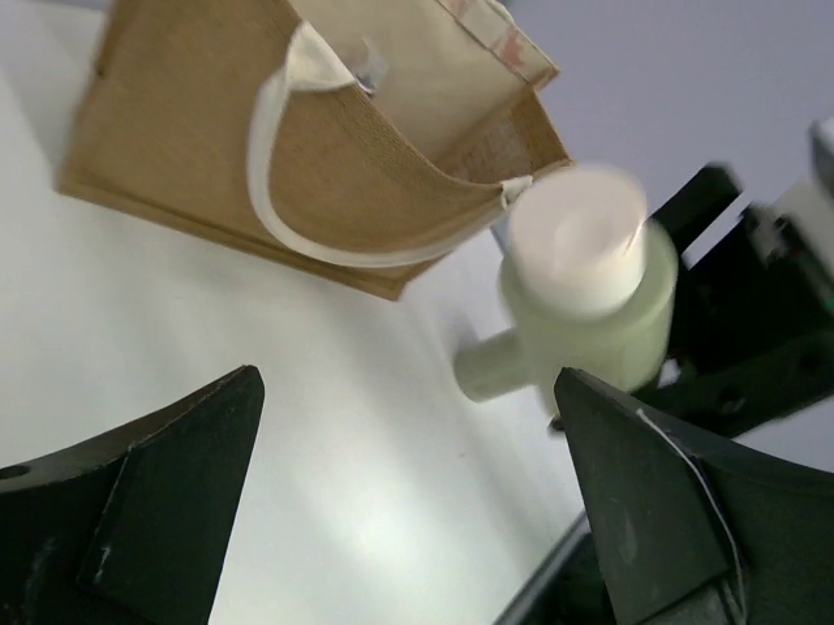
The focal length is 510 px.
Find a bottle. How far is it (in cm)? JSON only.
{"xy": [589, 267], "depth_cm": 17.9}
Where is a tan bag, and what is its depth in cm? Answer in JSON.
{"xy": [227, 129], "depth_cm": 33.5}
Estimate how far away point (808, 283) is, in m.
0.212
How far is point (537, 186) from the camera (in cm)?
20.4
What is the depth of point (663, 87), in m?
0.660
